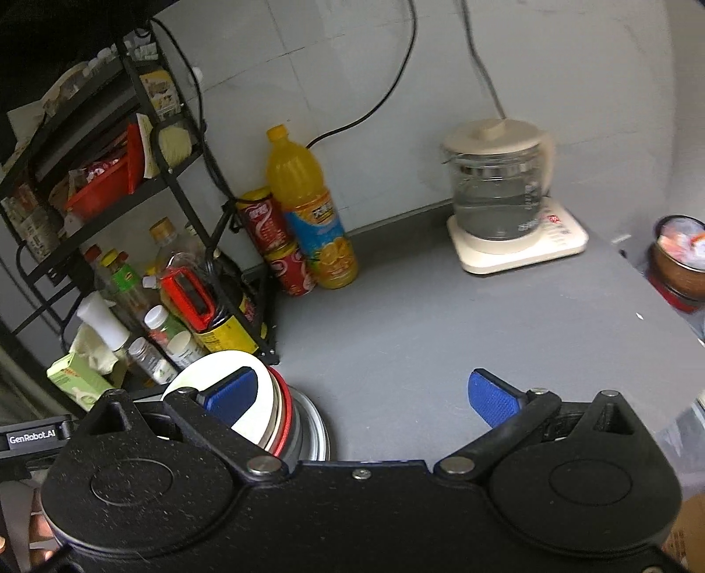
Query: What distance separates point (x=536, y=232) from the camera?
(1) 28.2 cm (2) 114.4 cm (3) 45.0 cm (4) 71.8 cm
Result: (3) 45.0 cm
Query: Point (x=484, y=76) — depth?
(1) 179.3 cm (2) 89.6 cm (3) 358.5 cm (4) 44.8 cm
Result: (4) 44.8 cm
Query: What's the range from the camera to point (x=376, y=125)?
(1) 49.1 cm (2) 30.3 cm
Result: (1) 49.1 cm
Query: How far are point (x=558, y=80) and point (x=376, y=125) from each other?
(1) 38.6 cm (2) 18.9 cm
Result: (1) 38.6 cm
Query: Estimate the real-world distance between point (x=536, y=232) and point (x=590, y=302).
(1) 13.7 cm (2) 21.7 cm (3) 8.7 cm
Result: (1) 13.7 cm
